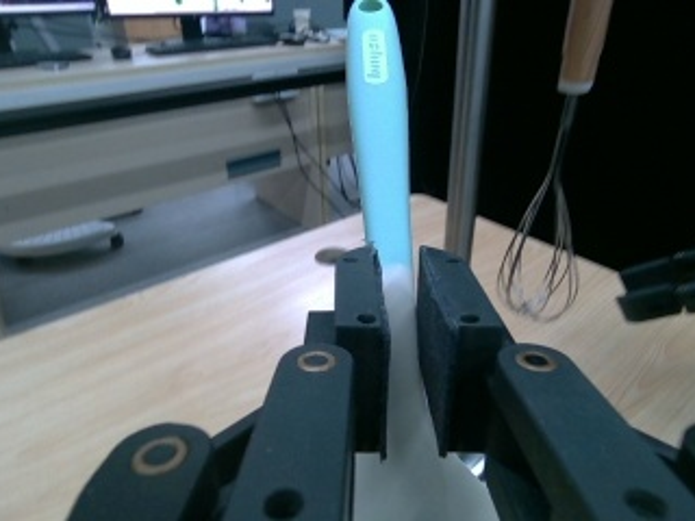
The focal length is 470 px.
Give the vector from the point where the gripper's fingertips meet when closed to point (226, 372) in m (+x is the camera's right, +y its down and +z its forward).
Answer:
(-0.127, 0.102, 0.346)

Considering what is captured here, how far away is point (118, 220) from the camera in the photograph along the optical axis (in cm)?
210.9

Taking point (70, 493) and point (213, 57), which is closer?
point (70, 493)

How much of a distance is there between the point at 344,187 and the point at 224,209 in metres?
0.590

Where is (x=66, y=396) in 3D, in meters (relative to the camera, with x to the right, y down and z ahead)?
(-0.263, 0.127, 0.438)

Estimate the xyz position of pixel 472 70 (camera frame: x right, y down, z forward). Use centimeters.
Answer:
(6.6, -10.1, 25.0)

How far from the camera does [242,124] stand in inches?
61.48

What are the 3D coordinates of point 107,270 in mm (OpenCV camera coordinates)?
(-894, 36, 1751)

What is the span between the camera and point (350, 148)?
1840 millimetres

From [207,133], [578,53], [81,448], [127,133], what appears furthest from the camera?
[207,133]

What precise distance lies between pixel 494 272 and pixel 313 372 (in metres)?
0.566

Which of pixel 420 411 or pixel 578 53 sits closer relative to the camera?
pixel 420 411

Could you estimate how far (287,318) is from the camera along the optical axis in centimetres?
53.2

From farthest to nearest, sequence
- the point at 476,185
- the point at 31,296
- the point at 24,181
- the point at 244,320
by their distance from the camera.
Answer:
the point at 31,296 → the point at 24,181 → the point at 244,320 → the point at 476,185

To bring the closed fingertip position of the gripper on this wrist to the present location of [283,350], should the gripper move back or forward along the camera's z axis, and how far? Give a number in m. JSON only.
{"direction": "forward", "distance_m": 0.370}

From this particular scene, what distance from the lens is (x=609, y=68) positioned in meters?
1.134

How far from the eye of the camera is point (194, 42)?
1.673 m

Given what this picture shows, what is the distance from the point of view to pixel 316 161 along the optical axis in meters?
1.773

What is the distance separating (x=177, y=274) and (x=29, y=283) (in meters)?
0.530

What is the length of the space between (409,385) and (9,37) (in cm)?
193.0

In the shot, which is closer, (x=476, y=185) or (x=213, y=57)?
(x=476, y=185)

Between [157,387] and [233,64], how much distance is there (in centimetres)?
125.1

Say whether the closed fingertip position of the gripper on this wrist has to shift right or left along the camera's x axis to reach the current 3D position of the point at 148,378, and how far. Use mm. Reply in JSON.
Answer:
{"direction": "left", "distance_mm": 202}

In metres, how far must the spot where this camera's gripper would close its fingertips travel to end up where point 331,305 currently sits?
0.440

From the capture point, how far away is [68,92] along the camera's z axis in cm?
119.2

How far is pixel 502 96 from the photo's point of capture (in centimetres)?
141.2

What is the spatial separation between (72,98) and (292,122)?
0.683m
